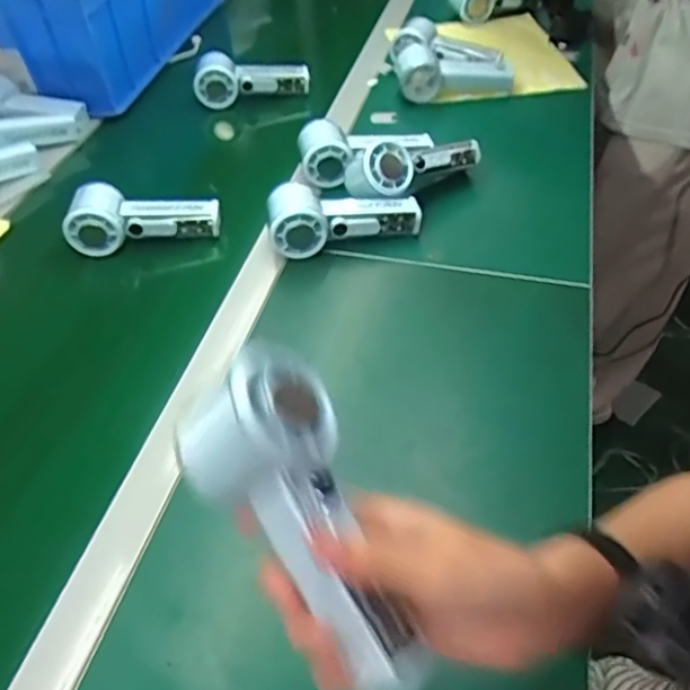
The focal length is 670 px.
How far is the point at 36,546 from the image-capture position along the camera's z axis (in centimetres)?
85.5

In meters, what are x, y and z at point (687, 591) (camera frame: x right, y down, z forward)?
(0.162, 0.117, 0.320)

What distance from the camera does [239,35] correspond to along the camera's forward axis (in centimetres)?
152.5

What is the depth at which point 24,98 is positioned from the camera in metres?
0.923

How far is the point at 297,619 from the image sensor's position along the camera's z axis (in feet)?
0.982

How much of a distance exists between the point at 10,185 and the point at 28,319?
17.1 centimetres

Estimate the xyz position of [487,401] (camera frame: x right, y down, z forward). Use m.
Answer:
(0.164, 0.066, 0.776)

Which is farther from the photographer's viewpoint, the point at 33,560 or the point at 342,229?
the point at 33,560

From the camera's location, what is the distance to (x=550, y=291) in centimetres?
66.9

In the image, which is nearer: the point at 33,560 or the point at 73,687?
the point at 73,687

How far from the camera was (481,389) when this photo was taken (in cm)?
76.4

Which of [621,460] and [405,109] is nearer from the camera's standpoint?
[405,109]

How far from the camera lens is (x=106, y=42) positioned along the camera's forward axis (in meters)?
0.901

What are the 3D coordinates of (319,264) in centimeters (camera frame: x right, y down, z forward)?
(-2.6, -8.4, 70.3)

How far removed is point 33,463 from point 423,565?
72.0 centimetres

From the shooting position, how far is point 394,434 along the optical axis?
79.0cm

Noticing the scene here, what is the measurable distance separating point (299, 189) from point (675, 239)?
0.672 metres

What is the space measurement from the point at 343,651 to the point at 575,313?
19.29 inches

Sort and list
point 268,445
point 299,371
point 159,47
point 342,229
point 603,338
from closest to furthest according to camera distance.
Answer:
point 268,445
point 299,371
point 342,229
point 159,47
point 603,338

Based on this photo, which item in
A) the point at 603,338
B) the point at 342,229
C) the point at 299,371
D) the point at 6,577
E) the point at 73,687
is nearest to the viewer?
the point at 299,371

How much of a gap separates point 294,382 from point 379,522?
0.074 meters

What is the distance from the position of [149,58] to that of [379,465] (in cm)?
70.5

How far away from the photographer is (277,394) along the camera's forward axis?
30.3 cm
